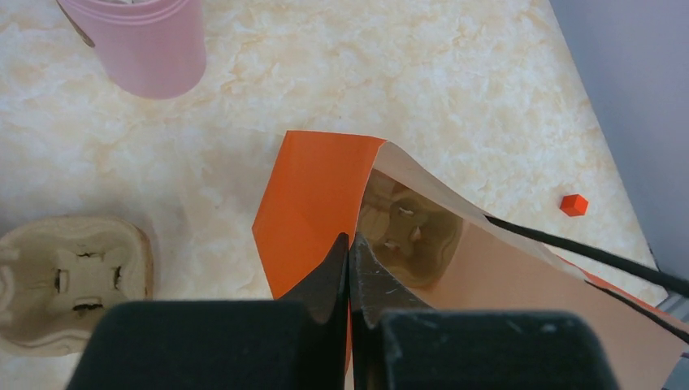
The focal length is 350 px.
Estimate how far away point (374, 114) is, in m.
0.47
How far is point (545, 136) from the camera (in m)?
0.57
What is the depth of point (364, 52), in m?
0.48
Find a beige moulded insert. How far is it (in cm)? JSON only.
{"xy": [75, 259], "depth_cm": 30.8}
